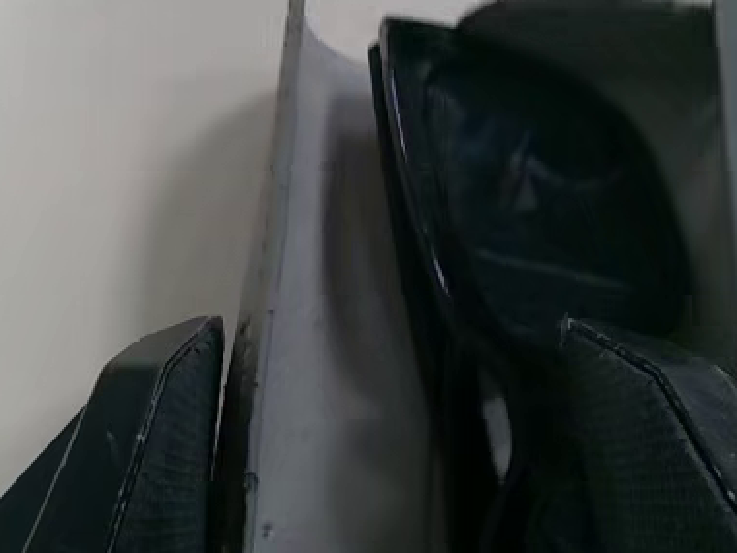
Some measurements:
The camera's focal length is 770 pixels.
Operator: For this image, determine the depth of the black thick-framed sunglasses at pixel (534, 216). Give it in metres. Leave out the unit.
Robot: 0.127
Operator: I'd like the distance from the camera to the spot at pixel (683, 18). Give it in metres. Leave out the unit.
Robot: 0.133
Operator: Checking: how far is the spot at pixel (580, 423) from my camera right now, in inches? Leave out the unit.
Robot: 3.9
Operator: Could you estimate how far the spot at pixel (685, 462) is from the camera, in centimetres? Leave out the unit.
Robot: 7.1
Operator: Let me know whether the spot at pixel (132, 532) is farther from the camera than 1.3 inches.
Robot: yes
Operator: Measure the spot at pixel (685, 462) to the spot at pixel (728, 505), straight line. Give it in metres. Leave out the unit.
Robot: 0.006
